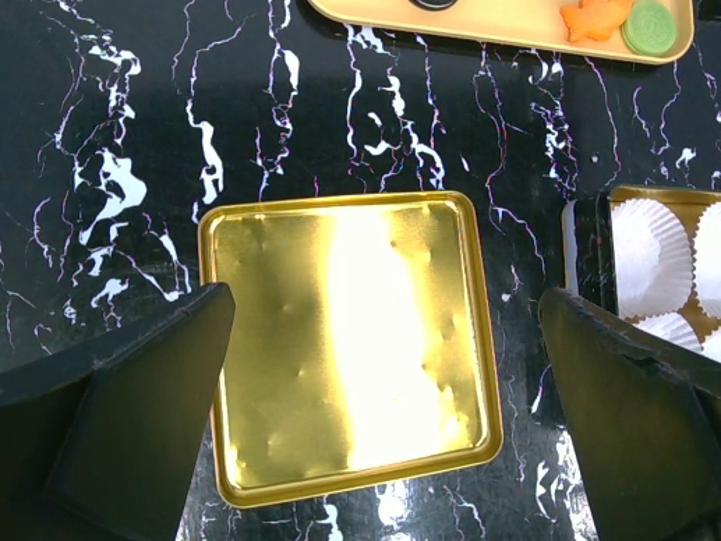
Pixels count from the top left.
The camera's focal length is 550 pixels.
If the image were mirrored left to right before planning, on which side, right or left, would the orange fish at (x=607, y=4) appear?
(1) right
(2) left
(2)

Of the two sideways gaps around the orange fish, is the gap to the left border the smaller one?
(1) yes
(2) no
(2)

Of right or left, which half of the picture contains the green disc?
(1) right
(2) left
(1)

